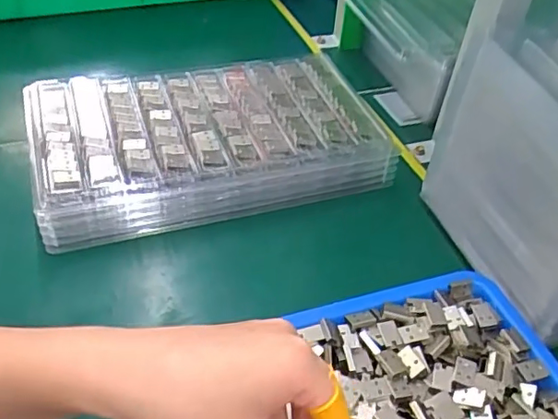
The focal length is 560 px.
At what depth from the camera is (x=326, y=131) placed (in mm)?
490

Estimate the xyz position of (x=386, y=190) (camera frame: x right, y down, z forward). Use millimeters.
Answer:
(96, -17, 496)

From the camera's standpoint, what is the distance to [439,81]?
558mm

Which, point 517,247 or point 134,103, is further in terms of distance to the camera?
point 134,103

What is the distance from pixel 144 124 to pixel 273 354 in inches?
11.36

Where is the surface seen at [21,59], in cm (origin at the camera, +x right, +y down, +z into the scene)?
(-32.7, -19.0, 70.9)

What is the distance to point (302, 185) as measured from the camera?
0.465 meters

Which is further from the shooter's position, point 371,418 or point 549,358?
point 549,358

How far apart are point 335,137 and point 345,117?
2.8 cm

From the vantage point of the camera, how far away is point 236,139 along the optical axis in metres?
0.472

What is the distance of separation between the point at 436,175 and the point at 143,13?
0.502 m

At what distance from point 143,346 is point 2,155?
365 mm

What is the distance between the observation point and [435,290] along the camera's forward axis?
0.388 metres

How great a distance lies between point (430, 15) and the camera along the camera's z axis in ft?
2.235

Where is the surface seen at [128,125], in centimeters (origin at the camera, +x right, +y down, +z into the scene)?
(-12.9, -7.2, 47.8)

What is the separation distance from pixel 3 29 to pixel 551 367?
700mm

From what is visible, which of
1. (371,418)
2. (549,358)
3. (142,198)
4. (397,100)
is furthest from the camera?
(397,100)

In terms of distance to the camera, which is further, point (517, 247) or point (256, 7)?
point (256, 7)

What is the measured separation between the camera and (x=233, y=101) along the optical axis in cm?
51.8

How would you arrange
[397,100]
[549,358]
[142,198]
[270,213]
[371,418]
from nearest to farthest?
1. [371,418]
2. [549,358]
3. [142,198]
4. [270,213]
5. [397,100]

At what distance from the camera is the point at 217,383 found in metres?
0.240

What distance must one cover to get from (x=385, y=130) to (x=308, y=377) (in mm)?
294

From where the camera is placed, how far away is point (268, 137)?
480 millimetres
